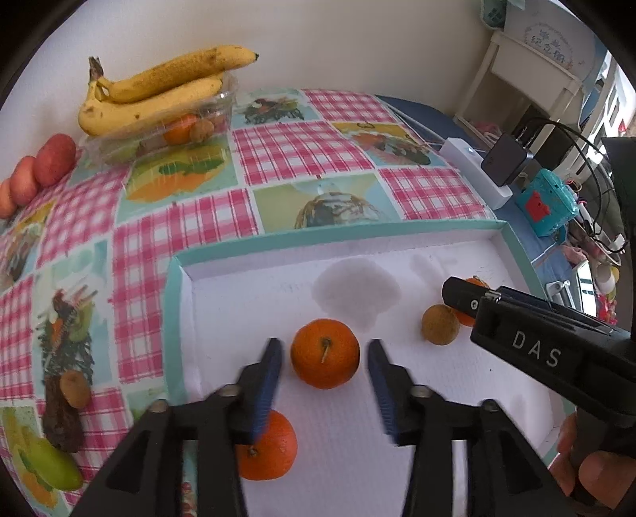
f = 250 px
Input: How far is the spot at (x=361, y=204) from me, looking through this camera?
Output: 199 mm
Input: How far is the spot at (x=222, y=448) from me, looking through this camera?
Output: 46 mm
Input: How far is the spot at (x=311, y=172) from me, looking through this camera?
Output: 203 mm
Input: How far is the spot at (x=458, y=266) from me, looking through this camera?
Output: 191 mm
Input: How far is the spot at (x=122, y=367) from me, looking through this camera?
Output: 112 mm
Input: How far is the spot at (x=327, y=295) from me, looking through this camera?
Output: 158 mm
